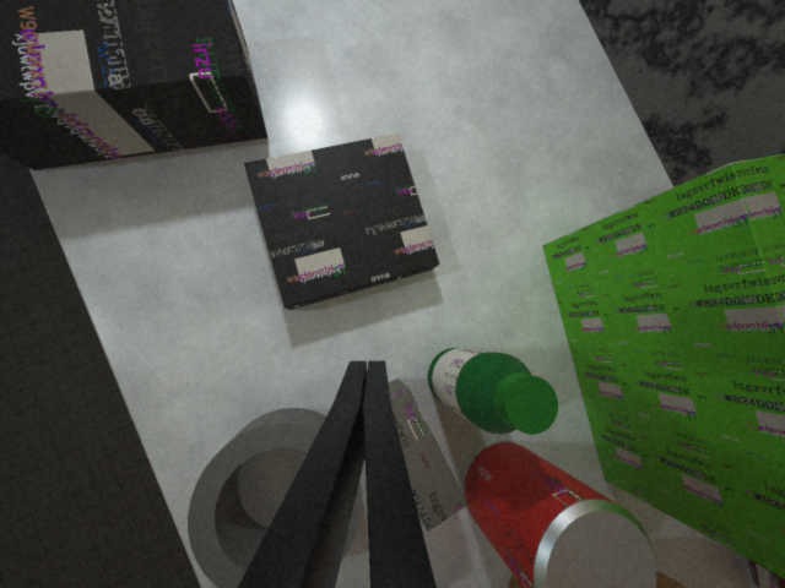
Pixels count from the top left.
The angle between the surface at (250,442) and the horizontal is 0°.
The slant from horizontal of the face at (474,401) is 63°.
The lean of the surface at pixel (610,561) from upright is 90°.
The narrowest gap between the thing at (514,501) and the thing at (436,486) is 1.4cm.
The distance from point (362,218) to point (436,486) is 20.4cm.
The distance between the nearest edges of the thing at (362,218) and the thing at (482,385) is 7.0cm.
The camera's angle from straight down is 11°.
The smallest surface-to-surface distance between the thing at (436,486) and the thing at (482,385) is 2.1cm.
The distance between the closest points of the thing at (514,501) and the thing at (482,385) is 3.8cm.
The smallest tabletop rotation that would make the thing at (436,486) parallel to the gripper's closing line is 64°.
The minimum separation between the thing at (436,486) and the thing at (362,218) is 8.1cm.
